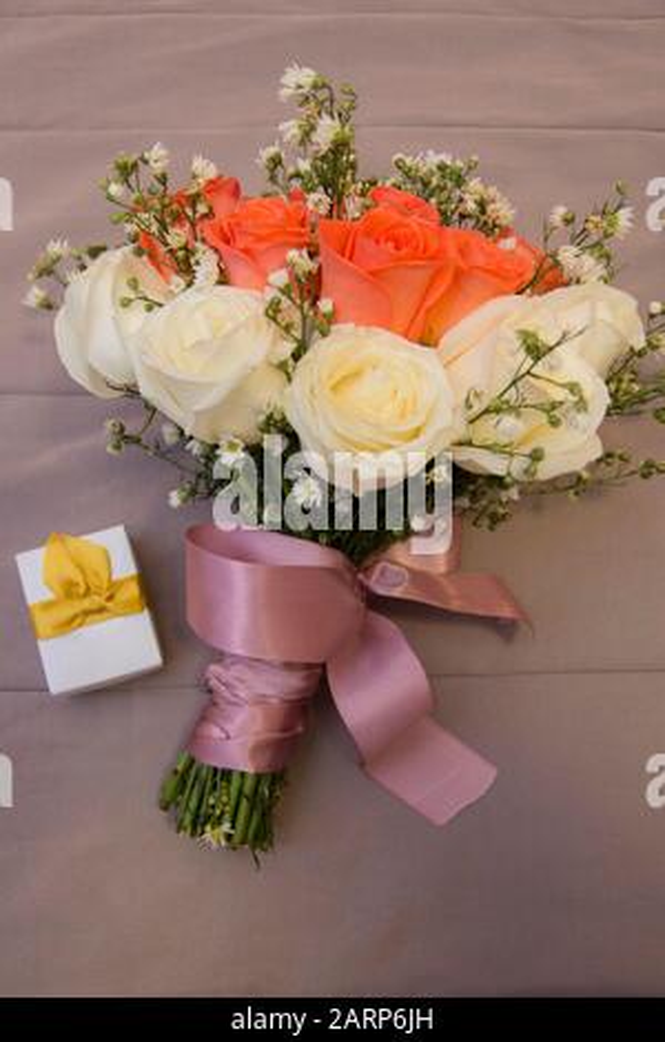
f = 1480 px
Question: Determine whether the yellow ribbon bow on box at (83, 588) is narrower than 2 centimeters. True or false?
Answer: False.

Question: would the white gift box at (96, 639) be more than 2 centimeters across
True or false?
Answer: True.

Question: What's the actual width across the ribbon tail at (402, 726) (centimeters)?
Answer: 3.8 centimeters

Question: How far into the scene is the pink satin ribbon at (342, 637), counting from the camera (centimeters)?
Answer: Around 63.6 centimeters.

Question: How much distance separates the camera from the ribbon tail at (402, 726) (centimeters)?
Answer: It's roughly 65.1 centimeters from the lens.

